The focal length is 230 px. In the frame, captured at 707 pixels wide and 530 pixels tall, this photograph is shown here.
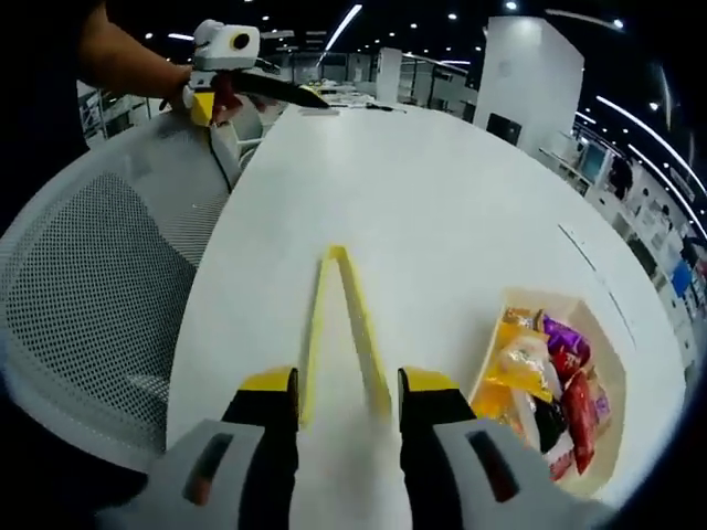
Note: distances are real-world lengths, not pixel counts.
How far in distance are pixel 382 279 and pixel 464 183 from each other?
11.73 inches

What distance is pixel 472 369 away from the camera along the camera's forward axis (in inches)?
5.55

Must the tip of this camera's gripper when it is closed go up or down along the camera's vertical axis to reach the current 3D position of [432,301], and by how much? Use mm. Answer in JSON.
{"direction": "up", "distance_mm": 27}

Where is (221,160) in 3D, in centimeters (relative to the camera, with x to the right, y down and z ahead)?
(-20.6, -17.4, 30.6)

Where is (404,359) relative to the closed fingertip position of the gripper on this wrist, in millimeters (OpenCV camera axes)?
(27, 7, 20)

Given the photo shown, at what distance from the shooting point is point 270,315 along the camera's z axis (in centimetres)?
16.6

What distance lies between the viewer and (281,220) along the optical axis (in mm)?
250

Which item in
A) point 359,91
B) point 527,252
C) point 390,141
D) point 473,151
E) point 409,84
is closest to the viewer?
point 527,252

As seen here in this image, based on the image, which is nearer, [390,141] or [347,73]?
[390,141]

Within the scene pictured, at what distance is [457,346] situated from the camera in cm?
15.5

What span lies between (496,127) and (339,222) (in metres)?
2.880

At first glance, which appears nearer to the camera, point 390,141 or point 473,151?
point 390,141

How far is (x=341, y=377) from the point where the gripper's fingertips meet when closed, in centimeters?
2.4

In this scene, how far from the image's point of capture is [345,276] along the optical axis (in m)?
0.196

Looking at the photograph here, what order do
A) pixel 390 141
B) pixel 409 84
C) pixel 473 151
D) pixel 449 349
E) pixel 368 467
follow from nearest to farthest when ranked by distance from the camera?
pixel 368 467 < pixel 449 349 < pixel 390 141 < pixel 473 151 < pixel 409 84

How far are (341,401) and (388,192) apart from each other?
267mm

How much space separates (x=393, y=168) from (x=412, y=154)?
122 mm

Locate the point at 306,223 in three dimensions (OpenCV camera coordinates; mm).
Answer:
(-46, -49, 248)

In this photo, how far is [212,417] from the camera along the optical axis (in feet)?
0.348

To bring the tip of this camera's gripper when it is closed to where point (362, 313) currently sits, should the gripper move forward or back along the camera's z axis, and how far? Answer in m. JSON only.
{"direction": "forward", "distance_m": 0.045}

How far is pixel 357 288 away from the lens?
0.616 feet

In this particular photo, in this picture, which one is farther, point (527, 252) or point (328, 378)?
point (527, 252)

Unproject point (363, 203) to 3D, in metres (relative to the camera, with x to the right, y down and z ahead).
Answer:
(0.018, -0.081, 0.284)

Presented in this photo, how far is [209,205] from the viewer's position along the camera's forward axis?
0.259 meters

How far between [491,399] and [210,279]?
23.6 cm

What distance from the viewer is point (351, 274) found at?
0.195 meters

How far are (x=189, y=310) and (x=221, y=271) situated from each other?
0.049 metres
